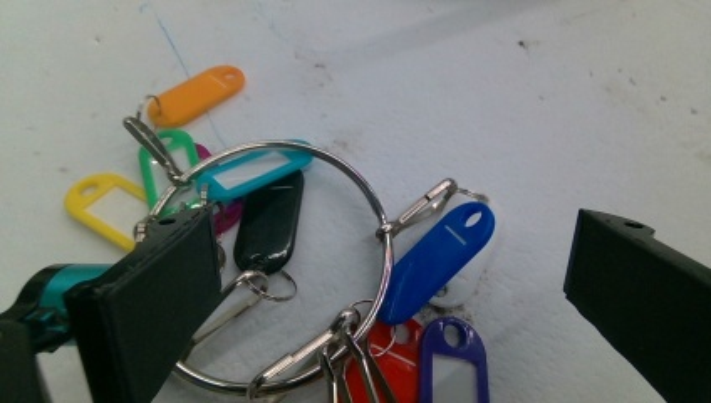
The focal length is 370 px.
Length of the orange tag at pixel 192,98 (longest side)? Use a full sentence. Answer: The overall length of the orange tag at pixel 192,98 works out to 4.8 centimetres.
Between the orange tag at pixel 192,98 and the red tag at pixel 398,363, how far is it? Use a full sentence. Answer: The actual distance between the red tag at pixel 398,363 and the orange tag at pixel 192,98 is close to 14.0 centimetres.
